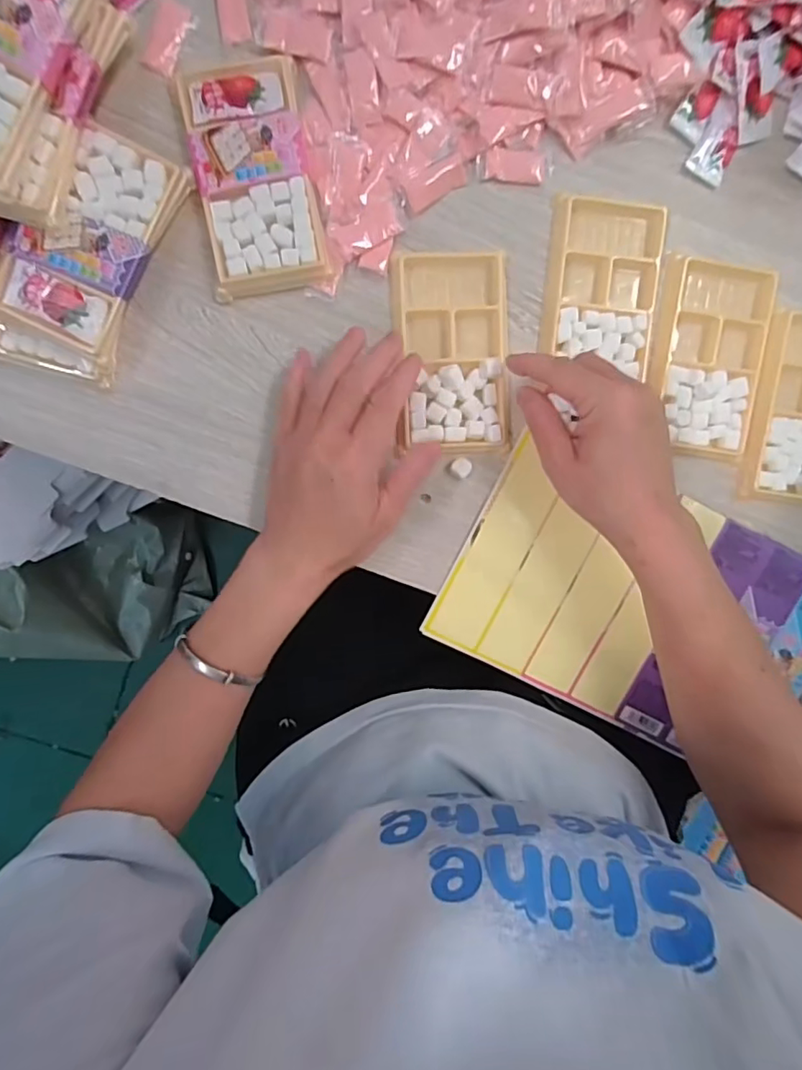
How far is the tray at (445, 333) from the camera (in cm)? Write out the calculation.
Endpoints: (447, 252), (453, 448)
Actual size: about 13.4 cm
Size in the image = sqrt((453 - 447)^2 + (448 - 252)^2) = 196 px
Focal length: about 550 px
Depth = focal length * actual size / size in the image = 550 * 13.4 / 196 = 37.6 cm
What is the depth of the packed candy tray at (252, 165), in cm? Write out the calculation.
Endpoints: (234, 64), (280, 293)
Actual size: about 14.9 cm
Size in the image = sqrt((280 - 234)^2 + (293 - 64)^2) = 234 px
Depth = focal length * actual size / size in the image = 550 * 14.9 / 234 = 35.0 cm
